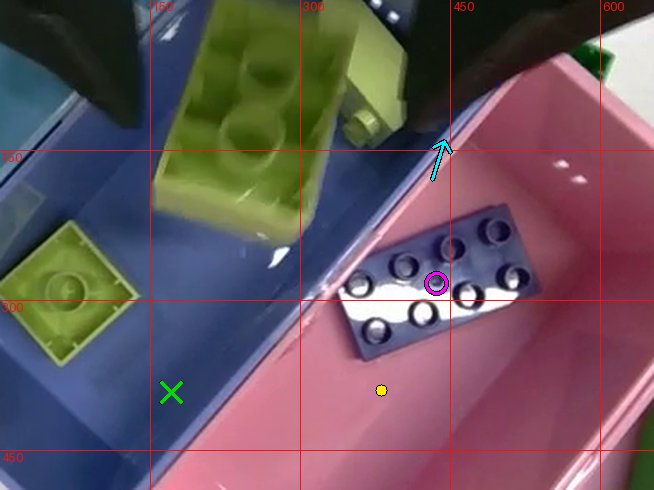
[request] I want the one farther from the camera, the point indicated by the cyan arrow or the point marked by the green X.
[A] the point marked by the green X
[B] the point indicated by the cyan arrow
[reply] [A]
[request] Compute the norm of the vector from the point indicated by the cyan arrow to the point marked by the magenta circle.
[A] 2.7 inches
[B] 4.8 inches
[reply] [A]
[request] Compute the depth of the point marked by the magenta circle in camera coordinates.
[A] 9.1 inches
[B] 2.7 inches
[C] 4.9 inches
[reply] [A]
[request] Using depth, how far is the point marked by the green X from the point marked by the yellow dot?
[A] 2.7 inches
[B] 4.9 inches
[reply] [A]
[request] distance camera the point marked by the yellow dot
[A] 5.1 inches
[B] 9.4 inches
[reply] [B]
